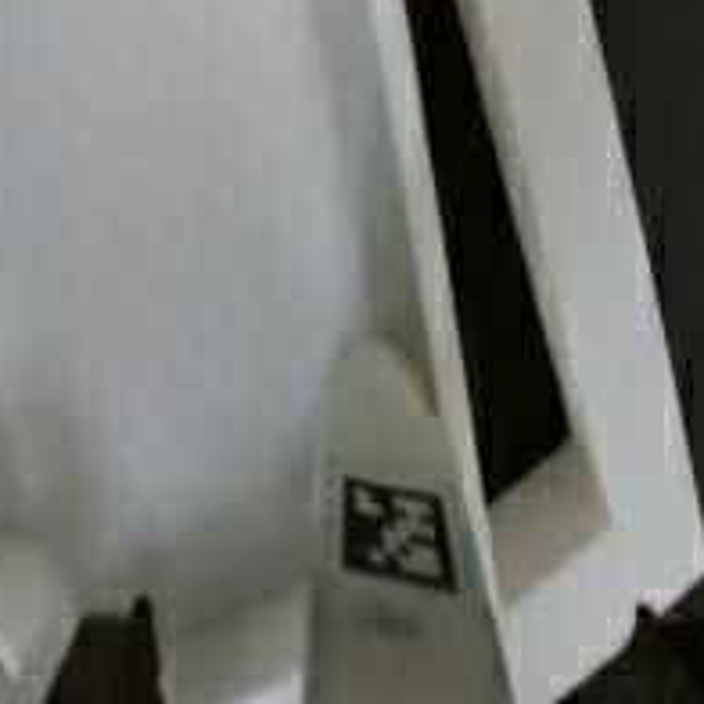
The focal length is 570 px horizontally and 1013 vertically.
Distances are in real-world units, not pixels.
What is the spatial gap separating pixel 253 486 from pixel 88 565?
53 millimetres

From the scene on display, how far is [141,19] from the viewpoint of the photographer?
14.4cm

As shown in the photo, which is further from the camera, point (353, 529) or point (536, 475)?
point (536, 475)

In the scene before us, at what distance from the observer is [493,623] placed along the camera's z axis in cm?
9.3

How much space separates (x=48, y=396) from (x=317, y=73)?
93 millimetres

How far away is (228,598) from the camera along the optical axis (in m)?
0.176

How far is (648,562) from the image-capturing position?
142 millimetres

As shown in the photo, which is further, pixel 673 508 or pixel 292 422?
pixel 292 422

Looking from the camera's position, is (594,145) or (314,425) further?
(314,425)

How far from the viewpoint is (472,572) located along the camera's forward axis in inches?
3.98

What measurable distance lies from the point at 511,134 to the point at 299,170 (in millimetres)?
55

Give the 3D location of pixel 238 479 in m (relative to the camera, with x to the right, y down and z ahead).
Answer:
(-0.034, 0.021, 0.168)

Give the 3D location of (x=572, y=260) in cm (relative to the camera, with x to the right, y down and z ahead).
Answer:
(5.0, -1.2, 12.9)

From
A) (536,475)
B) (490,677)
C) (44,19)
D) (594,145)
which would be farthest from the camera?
(536,475)

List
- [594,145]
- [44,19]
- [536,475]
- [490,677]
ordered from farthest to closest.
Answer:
1. [536,475]
2. [44,19]
3. [594,145]
4. [490,677]

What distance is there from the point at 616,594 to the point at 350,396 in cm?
7.3

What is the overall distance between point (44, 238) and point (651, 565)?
16.6 cm

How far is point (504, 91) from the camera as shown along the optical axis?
12.4 cm

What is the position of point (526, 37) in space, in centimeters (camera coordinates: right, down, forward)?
(3.7, -3.8, 12.1)

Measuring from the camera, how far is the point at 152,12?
0.144 m

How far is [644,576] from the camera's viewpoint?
143 mm

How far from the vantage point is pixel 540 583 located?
0.145 metres
